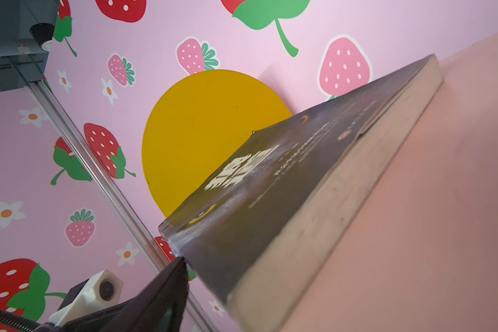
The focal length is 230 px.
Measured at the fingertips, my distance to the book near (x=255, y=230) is 2.6 cm.
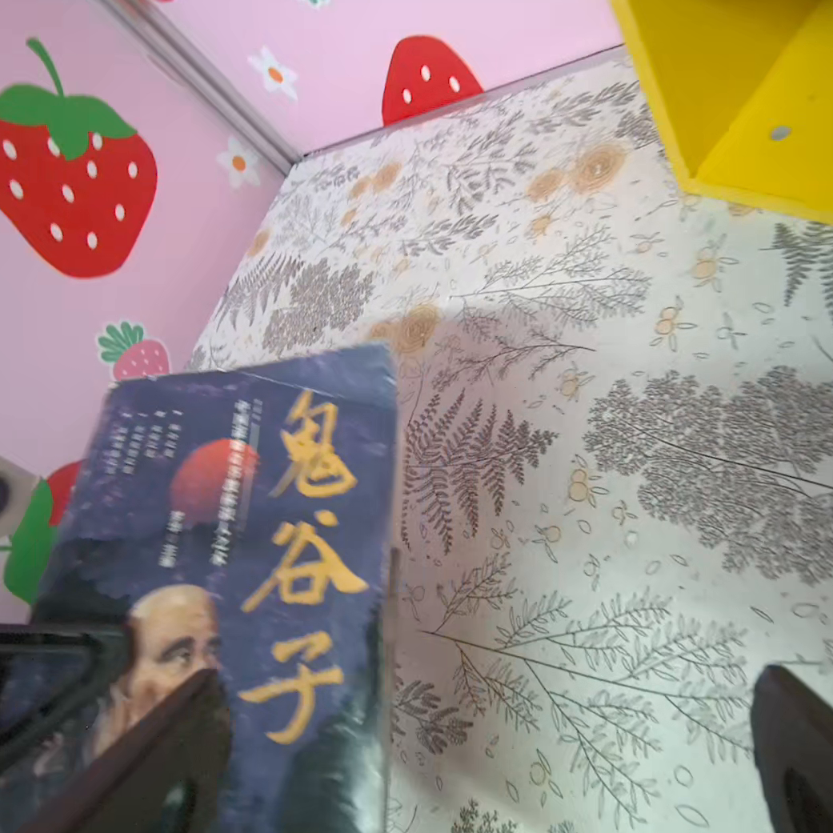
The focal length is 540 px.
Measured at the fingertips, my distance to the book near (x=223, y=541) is 17.0 cm.
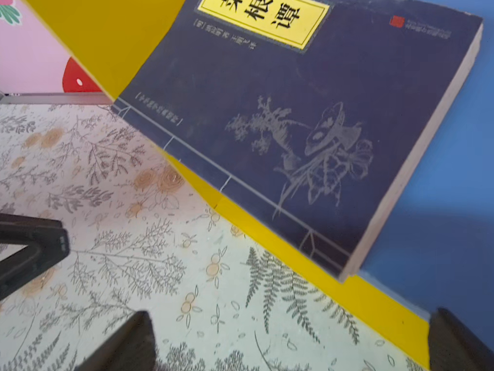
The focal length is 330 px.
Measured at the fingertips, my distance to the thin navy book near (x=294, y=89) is 10.9 cm.
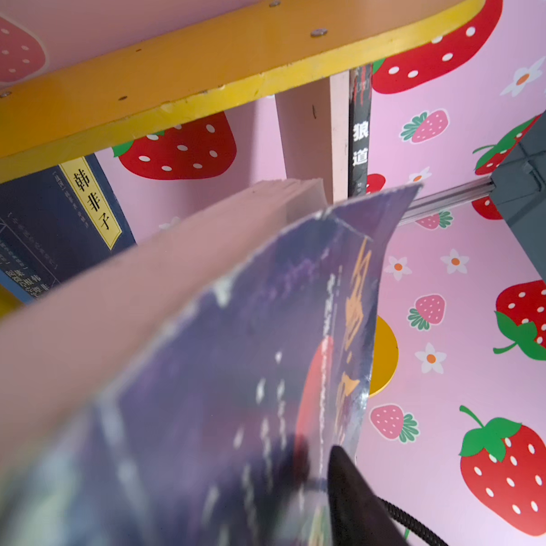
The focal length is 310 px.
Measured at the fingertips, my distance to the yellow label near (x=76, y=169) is 29.1 cm.
